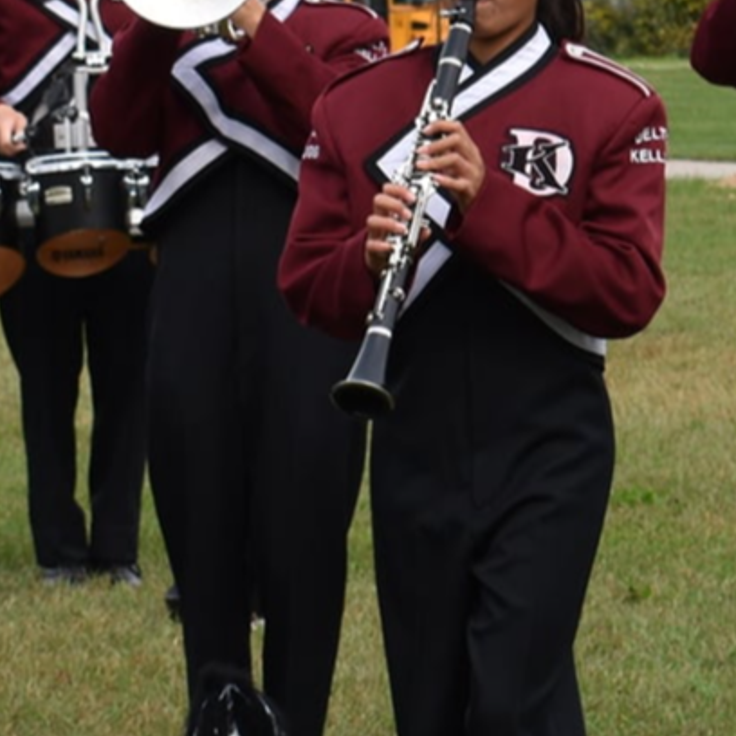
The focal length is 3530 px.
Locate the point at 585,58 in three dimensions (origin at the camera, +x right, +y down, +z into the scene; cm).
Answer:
(35, -50, 576)

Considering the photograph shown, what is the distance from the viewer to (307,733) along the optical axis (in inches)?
296

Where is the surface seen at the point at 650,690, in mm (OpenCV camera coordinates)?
(705, 805, 8873)

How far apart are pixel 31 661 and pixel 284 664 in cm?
201

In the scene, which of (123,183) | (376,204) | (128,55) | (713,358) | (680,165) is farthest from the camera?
(680,165)

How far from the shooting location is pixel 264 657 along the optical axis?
761cm

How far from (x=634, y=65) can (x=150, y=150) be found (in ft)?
137

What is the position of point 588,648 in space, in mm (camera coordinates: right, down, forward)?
(589, 749, 9469)

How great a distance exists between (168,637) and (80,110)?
4.97ft

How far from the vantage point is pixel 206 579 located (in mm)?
7579

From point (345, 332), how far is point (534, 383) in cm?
33

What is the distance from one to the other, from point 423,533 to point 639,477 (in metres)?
7.14

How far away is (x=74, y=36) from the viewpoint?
998 cm

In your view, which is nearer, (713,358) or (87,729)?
(87,729)

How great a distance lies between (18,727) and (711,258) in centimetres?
1228

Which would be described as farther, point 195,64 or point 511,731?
point 195,64

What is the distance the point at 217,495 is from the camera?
7.54 meters

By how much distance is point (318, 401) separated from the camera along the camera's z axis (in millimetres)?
7489

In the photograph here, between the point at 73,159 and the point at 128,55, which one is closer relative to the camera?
the point at 128,55

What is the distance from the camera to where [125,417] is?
1078 centimetres

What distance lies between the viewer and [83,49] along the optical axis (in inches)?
393

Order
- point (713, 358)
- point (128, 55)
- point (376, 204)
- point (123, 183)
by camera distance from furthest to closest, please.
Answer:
point (713, 358), point (123, 183), point (128, 55), point (376, 204)

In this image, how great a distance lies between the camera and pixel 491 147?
570 centimetres
